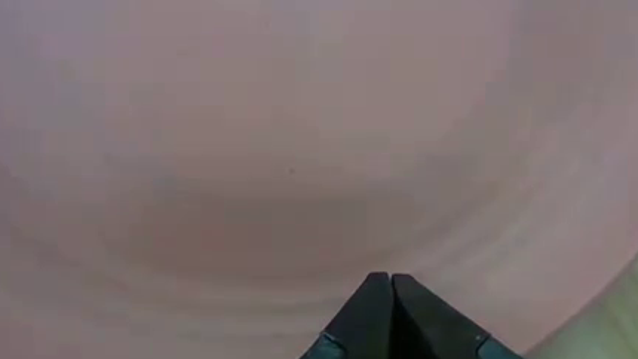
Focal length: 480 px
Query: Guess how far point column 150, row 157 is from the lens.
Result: 0.135 m
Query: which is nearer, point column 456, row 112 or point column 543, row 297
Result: Point column 543, row 297
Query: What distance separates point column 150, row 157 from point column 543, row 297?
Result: 0.109 m
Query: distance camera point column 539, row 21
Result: 0.141 m
